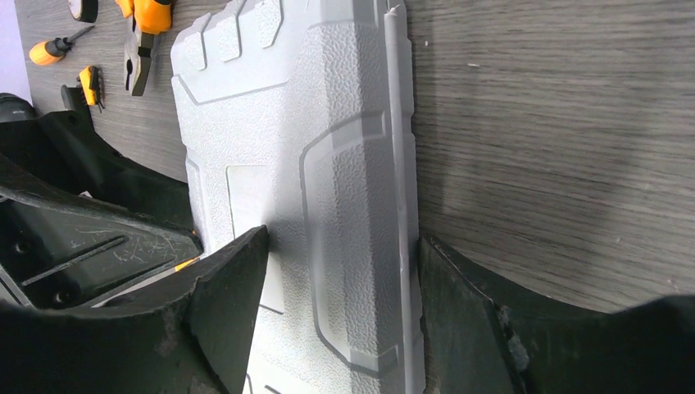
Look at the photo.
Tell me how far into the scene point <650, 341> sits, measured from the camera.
3.9cm or so.
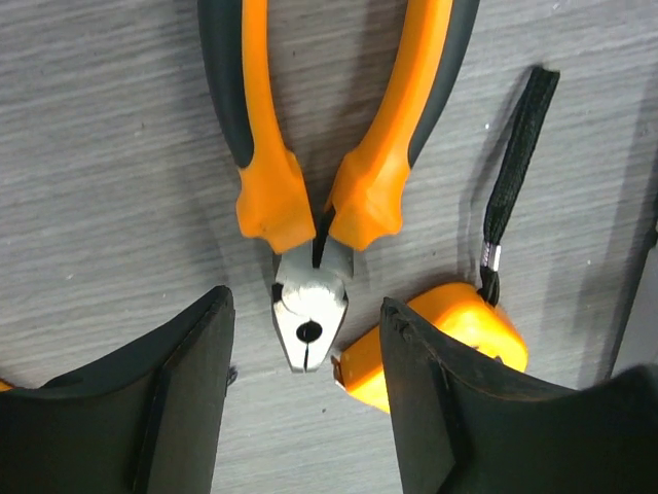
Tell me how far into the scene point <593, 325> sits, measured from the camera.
19.3cm or so.
